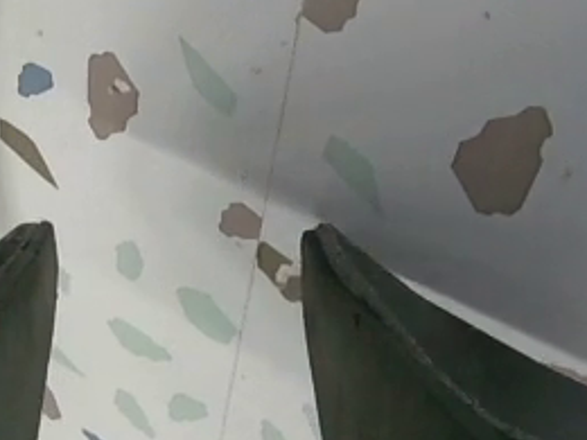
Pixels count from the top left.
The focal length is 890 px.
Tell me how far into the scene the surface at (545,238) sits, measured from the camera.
About 5.4 inches.
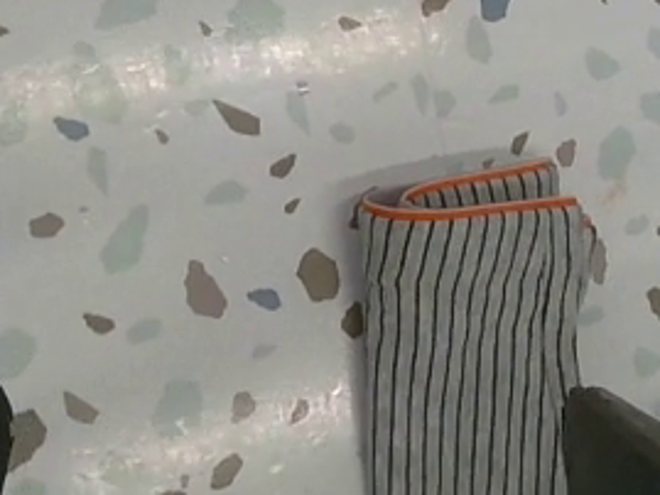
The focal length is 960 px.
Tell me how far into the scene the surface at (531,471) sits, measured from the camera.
About 14.3 inches.
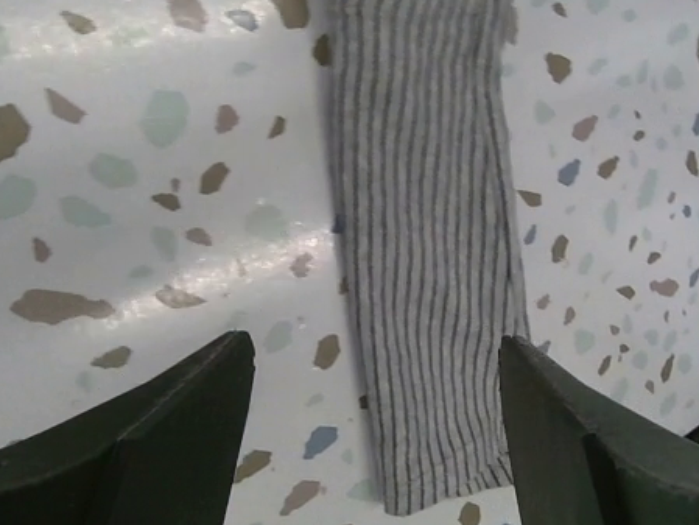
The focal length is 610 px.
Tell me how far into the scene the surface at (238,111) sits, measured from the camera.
About 9.2 inches.
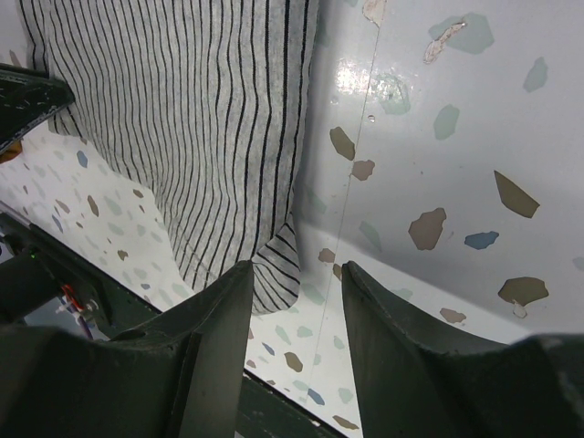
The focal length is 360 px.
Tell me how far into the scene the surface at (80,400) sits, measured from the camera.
About 1.6 inches.
